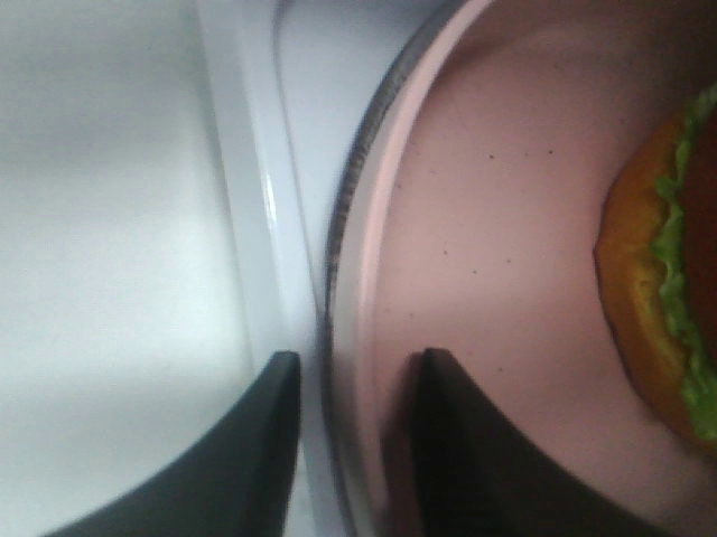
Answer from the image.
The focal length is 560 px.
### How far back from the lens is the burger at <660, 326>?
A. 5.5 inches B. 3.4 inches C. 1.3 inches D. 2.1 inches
A

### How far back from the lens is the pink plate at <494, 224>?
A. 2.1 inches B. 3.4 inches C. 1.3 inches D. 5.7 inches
D

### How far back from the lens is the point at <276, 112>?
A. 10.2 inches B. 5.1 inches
B

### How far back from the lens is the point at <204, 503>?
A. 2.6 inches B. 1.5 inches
A

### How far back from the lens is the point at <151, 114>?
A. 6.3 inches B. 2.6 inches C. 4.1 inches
A

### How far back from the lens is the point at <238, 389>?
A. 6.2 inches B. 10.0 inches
A

